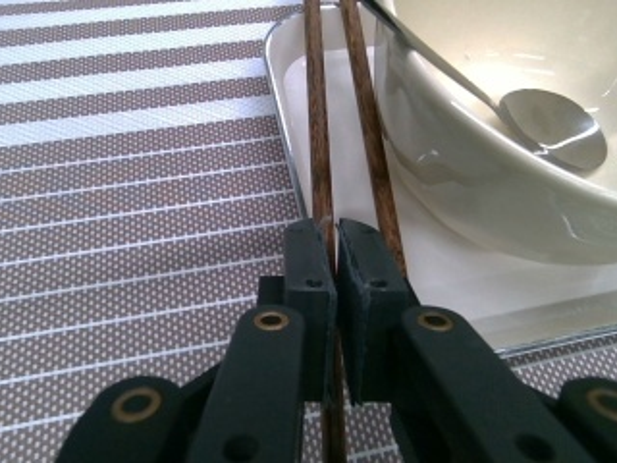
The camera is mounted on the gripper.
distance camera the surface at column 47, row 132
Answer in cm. Roughly 15.6 centimetres.
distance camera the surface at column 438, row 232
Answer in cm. Roughly 15.0 centimetres.
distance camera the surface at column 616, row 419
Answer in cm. Roughly 5.6 centimetres.
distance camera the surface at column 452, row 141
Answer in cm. Roughly 9.6 centimetres.
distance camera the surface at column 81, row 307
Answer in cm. Roughly 12.6 centimetres.
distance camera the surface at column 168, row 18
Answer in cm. Roughly 19.3 centimetres.
